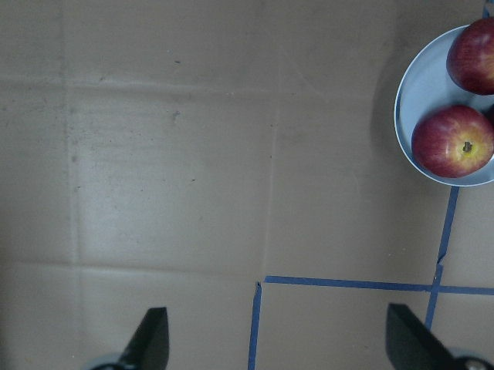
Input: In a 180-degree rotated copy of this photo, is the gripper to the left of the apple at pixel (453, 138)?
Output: no
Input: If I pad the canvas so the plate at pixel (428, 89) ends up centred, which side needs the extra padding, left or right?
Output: right
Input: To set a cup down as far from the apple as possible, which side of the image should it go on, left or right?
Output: left
